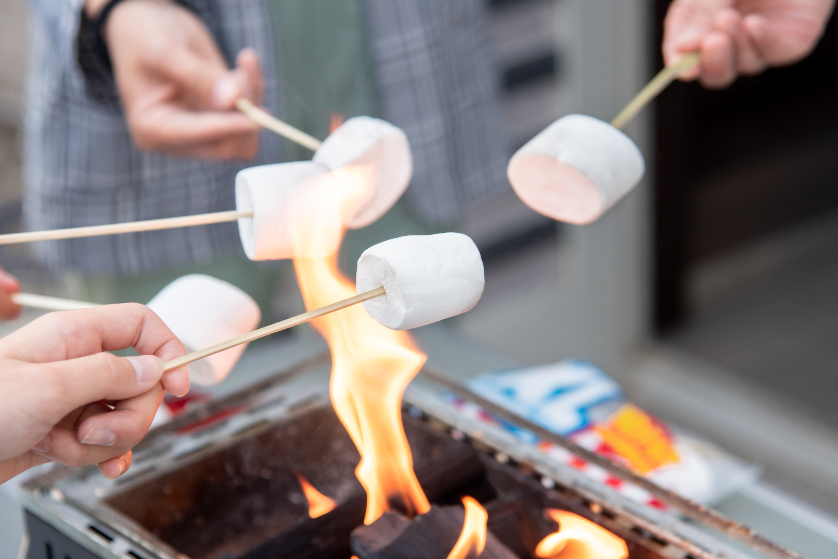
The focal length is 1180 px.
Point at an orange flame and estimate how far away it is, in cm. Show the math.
Pixel: (357, 345)
Opposite edges: (316, 181), (409, 513)
Apparent span = √((409 - 316)² + (513 - 181)²) = 345 px
Actual span ≈ 11.9 cm
Distance = focal length · actual span / apparent span = 1180 · 11.9 / 345 = 40.7 cm
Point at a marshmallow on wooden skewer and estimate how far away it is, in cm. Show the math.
Pixel: (586, 158)
Opposite edges: (529, 206), (699, 61)
Apparent span = √((699 - 529)² + (206 - 61)²) = 223 px
Actual span ≈ 7.1 cm
Distance = focal length · actual span / apparent span = 1180 · 7.1 / 223 = 37.6 cm
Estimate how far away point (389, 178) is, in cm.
38.3
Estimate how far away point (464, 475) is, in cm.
39.6
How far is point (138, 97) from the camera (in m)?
0.489
